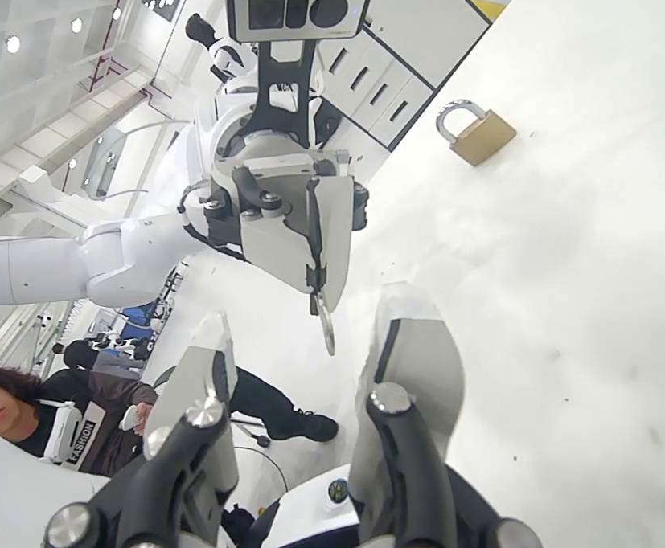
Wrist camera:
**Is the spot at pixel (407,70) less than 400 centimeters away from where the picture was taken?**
yes

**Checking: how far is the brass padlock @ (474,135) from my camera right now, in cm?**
37.4 centimeters

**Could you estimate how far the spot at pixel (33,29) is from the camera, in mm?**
4118 millimeters

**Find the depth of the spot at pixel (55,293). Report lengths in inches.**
17.4 inches

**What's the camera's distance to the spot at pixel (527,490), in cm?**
20.4 centimeters

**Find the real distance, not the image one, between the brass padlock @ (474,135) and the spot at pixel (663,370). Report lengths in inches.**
9.9 inches

